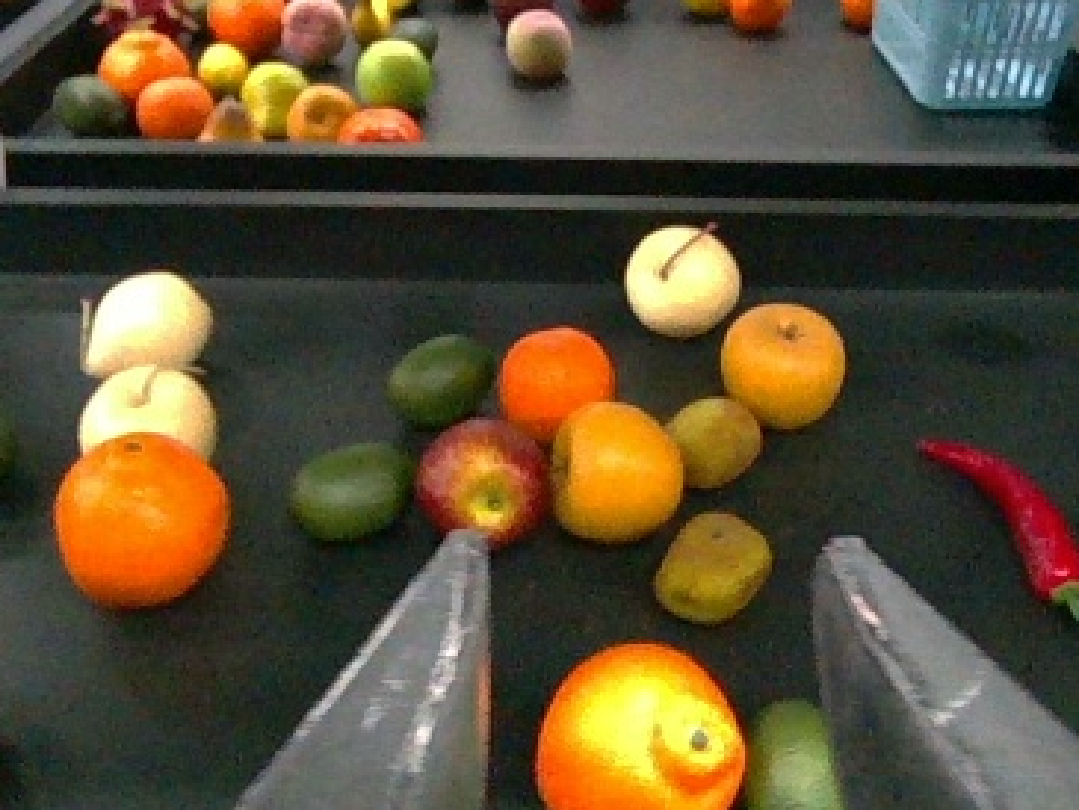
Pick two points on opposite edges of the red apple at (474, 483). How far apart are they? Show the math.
Actual size: about 7.9 cm
Edges: (415, 483), (548, 483)
Apparent size = 548 - 415 = 133 px
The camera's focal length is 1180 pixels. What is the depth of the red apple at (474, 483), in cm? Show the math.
Distance = focal length * actual size / apparent size = 1180 * 7.9 / 133 = 70.1 cm
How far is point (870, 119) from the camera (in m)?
1.310
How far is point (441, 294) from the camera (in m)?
0.984
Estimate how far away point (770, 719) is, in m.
0.557
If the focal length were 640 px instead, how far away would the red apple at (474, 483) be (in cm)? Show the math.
Distance = focal length * actual size / apparent size = 640 * 7.9 / 133 = 38.0 cm
